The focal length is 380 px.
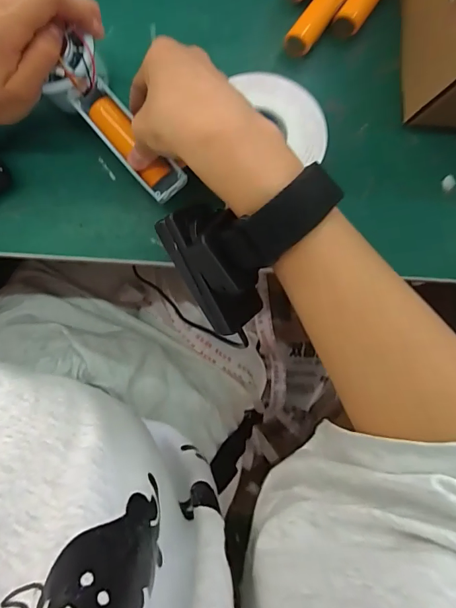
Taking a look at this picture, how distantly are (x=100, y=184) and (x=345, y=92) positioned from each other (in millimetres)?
210

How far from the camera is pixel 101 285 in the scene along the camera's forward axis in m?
0.450

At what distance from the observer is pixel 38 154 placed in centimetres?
26.5

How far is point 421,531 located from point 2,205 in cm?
30.4

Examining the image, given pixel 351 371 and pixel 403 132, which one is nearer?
pixel 351 371

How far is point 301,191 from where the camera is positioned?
167mm

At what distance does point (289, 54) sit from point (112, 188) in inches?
7.13

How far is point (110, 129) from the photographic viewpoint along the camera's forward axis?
25.1cm

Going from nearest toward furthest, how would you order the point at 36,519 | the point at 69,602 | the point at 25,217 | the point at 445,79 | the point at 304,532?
the point at 69,602 → the point at 36,519 → the point at 304,532 → the point at 445,79 → the point at 25,217

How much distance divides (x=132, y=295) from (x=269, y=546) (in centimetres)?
30.8

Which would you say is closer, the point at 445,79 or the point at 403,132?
the point at 445,79

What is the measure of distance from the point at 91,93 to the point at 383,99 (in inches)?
8.95

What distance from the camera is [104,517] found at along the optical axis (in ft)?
0.503

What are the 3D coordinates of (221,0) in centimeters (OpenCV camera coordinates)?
(-0.6, -27.1, 28.6)

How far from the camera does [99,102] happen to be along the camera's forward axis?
9.26 inches

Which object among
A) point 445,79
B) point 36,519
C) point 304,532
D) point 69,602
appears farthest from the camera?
point 445,79

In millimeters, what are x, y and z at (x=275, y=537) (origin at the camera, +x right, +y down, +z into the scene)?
(18, 97, 207)

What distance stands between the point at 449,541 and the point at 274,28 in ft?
1.092

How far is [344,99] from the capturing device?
29.0 centimetres

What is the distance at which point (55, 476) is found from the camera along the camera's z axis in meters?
0.169

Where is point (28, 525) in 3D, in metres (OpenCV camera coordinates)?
(-0.076, 0.077, 0.154)

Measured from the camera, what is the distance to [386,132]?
293 mm

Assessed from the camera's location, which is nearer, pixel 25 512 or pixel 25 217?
pixel 25 512
